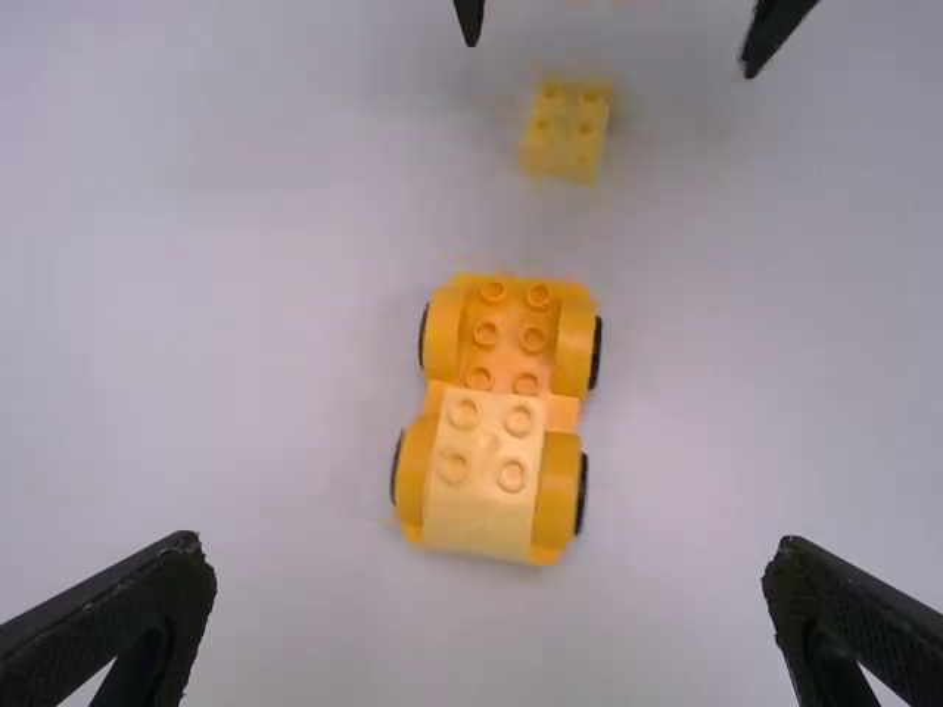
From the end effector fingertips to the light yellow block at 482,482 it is 7.0 centimetres.
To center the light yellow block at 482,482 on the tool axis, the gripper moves 0.1 centimetres left and 3.1 centimetres down.
